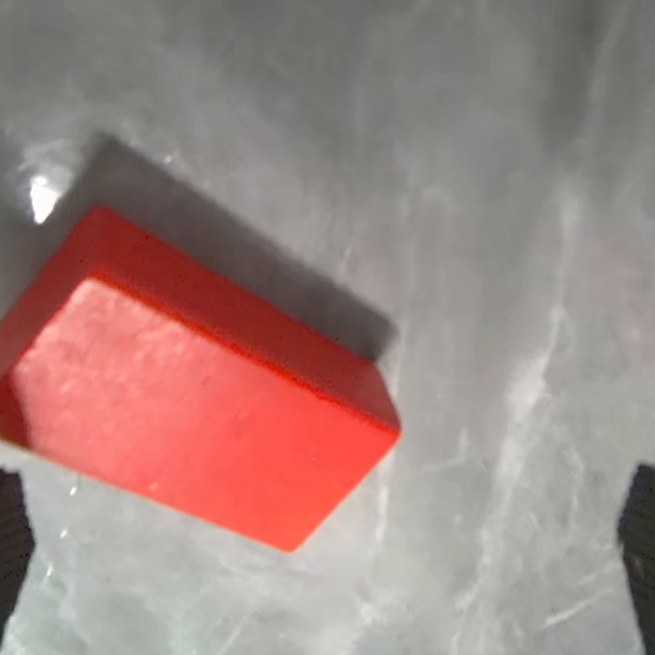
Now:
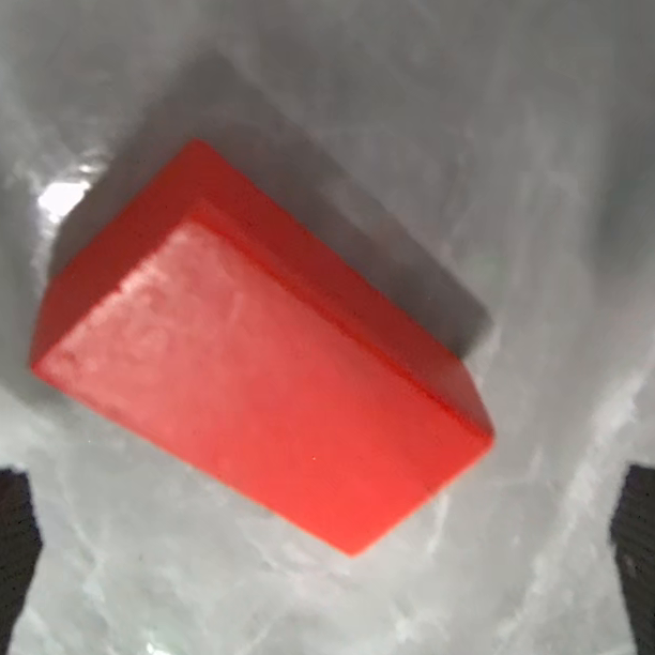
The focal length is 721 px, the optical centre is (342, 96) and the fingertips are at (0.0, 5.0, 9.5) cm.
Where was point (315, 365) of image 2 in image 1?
[222, 389]
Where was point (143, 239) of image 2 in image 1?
[54, 298]
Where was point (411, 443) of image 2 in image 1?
[327, 445]
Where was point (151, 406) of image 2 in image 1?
[80, 444]
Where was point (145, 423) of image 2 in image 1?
[76, 459]
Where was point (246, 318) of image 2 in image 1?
[152, 356]
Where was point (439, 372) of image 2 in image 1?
[347, 378]
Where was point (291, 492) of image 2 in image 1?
[224, 504]
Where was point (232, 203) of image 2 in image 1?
[130, 257]
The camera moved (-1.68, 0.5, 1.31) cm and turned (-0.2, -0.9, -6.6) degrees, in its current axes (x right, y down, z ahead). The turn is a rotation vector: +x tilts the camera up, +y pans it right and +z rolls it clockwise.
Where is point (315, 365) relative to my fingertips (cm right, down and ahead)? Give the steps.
Match in image 1: (222, 389)
Lens distortion: small
Without the rotation = (222, 389) rotated by (0.2, 0.9, 6.6) degrees = (201, 370)
Disparity in x = 201 − 315 = -114 px
Pixels from centre = 201 − 342 = -141 px
Depth = (focal length × move right − pixels from centre × move ahead) ÷ disparity = (721 × (-1.68) − (-141) × 1.31) ÷ (-114) = (-1211.28 − (-184.71)) ÷ (-114) = -1026.57 ÷ (-114) = 9.0 cm
Right of the camera ≈ -0.3 cm
Down from the camera ≈ 3.1 cm
Offset = (right, down, depth) − fingertips = (-0.3, 3.1, 9.0) − (0.0, 5.0, 9.5) = (-0.3, -1.9, -0.5) cm
Between the fingers? no
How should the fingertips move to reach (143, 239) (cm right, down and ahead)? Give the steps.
Match in image 1: (54, 298)
Lens distortion: small
Without the rotation = (54, 298) rotated by (0.2, 0.9, 6.6) degrees = (46, 260)
Disparity in x = 46 − 143 = -97 px
Pixels from centre = 46 − 342 = -296 px
Depth = (focal length × move right − pixels from centre × move ahead) ÷ disparity = (721 × (-1.68) − (-296) × 1.31) ÷ (-97) = (-1211.28 − (-387.76)) ÷ (-97) = -823.52 ÷ (-97) = 8.5 cm
Right of the camera = (x − centre x) × depth ÷ focal length = (143 − 342) × 8.5 ÷ 721 = -2.3 cm
Down from the camera = (y − centre y) × depth ÷ focal length = (239 − 96) × 8.5 ÷ 721 = 1.7 cm
Offset = (right, down, depth) − fingertips = (-2.3, 1.7, 8.5) − (0.0, 5.0, 9.5) = (-2.3, -3.3, -1.0) cm
Between the fingers? no
